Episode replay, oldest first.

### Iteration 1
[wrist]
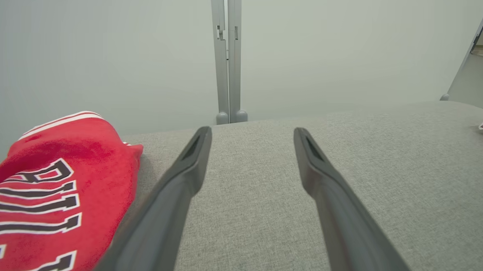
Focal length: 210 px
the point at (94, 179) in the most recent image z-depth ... 6.8 inches
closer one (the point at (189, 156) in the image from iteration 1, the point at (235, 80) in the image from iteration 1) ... the point at (189, 156) in the image from iteration 1

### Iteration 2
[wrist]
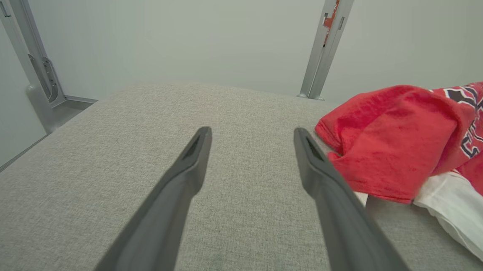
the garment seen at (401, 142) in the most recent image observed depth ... 7.6 inches
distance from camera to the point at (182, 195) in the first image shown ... 2.9 inches
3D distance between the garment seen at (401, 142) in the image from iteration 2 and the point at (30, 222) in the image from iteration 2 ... 13.8 inches
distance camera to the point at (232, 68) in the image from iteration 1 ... 23.9 inches
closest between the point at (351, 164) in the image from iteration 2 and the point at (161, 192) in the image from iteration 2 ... the point at (161, 192) in the image from iteration 2
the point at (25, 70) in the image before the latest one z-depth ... 19.5 inches
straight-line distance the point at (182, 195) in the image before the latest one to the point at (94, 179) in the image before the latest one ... 5.7 inches
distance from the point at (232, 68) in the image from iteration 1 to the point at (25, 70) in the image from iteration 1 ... 21.0 inches
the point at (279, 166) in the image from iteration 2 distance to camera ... 9.6 inches
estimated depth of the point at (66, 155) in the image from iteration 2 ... 9.6 inches
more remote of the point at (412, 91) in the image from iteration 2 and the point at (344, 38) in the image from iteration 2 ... the point at (344, 38) in the image from iteration 2
